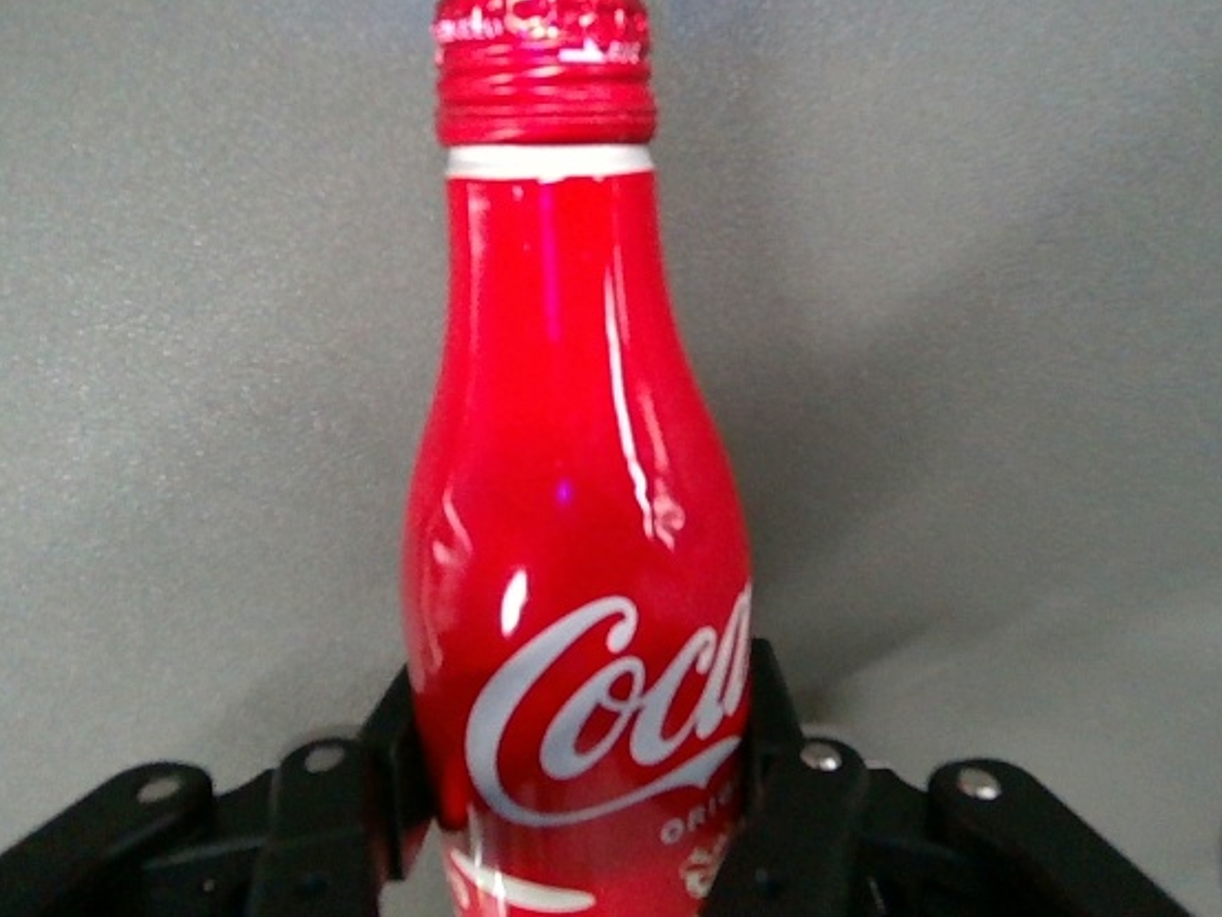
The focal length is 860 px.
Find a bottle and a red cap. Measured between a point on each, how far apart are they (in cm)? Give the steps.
Bottle: at (575, 573), depth ≈ 9.8 cm
Red cap: at (542, 60), depth ≈ 9.2 cm
Gap across the image ≈ 5.7 cm
Depth gap = 9.8 − 9.2 = 0.6 cm
Straight-line distance = √(gap across the image² + depth gap²) = √(5.7² + 0.6²) = 5.7 cm
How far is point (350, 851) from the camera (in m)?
0.082
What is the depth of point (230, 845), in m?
0.097
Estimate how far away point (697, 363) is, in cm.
14.3
